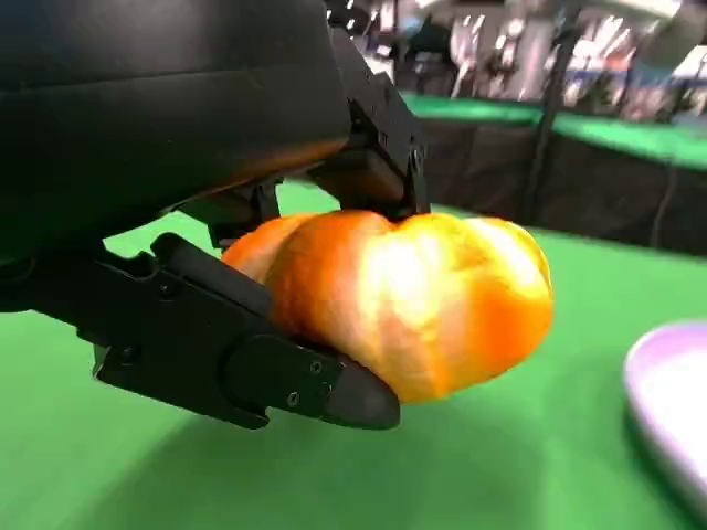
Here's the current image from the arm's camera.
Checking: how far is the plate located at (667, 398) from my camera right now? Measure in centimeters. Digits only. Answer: 20.7
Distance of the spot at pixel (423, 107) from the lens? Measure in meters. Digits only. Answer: 0.924
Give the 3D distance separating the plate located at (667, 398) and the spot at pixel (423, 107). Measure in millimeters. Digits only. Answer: 823
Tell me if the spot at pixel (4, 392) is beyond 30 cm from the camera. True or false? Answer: false
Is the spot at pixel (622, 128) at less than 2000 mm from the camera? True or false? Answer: true
